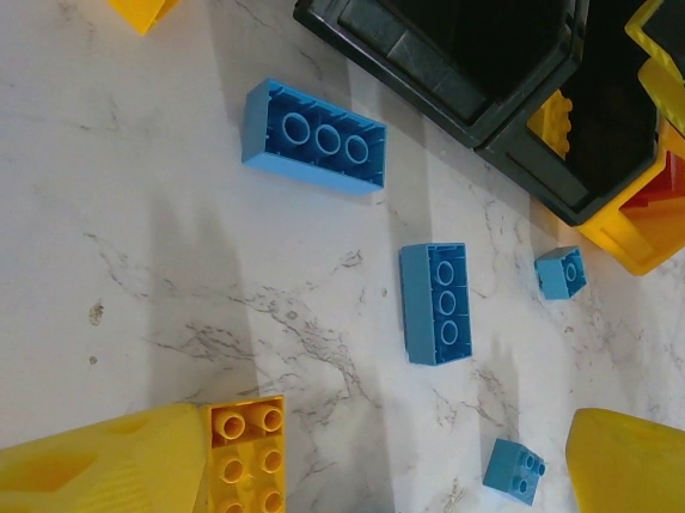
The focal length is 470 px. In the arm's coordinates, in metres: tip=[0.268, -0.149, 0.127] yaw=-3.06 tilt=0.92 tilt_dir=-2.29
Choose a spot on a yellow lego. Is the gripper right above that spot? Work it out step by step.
Yellow lego: at (246, 486)
Spot straight below the gripper: (181, 373)
Offset right in the picture ≈ 0.019 m
Offset up in the picture ≈ -0.042 m
Picture right, in the arm's axes = (cos(yaw), sin(yaw)) = (cos(-3.06), sin(-3.06)) = (-0.997, -0.082)
Picture up, in the arm's axes = (-sin(yaw), cos(yaw)) = (0.082, -0.997)
Move = offset right · picture right + offset up · picture up = 0.019 · (-0.997, -0.082) + (-0.042) · (0.082, -0.997) = (-0.022, 0.040) m
Goal = tip + move = (0.268, -0.149) + (-0.022, 0.040) = (0.246, -0.109) m
Distance to move = √((-0.022)² + 0.040²) = 0.046 m
Lined up (within 0.02 m)? 0.046 ≥ 0.02, so no
